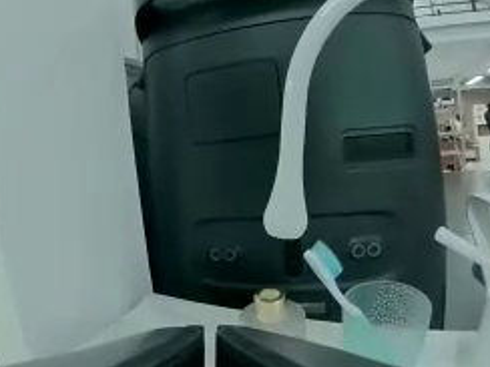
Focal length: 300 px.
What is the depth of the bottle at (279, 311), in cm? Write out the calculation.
Physical size: about 5.5 cm
Endpoints: (248, 305), (303, 317)
Apparent size = sqrt((303 - 248)^2 + (317 - 305)^2) = 56 px
Distance = focal length * physical size / apparent size = 300 * 5.5 / 56 = 29.5 cm
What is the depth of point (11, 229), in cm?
31.1
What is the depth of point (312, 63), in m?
0.182
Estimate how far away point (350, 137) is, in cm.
43.5
